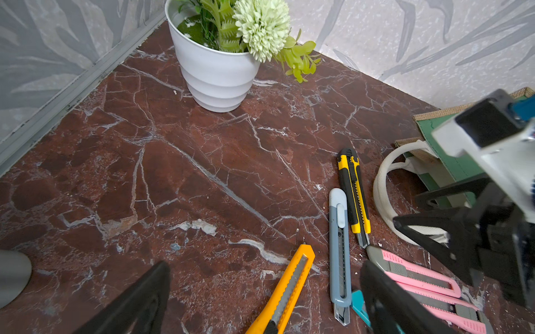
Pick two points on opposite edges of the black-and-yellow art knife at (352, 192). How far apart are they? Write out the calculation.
Physical size ≈ 15.2 cm
Edge pixels: (346, 148), (361, 246)
Size in the image = √((361 − 346)² + (246 − 148)²) = 99 px
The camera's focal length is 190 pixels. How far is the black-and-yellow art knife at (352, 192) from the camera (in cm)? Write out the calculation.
Depth = focal length × physical size ÷ size in the image = 190 × 15.2 ÷ 99 = 29.2 cm
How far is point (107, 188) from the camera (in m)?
0.225
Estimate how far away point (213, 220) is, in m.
0.241
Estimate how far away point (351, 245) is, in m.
0.278
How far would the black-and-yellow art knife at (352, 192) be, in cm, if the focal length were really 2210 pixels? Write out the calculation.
Depth = focal length × physical size ÷ size in the image = 2210 × 15.2 ÷ 99 = 339.3 cm
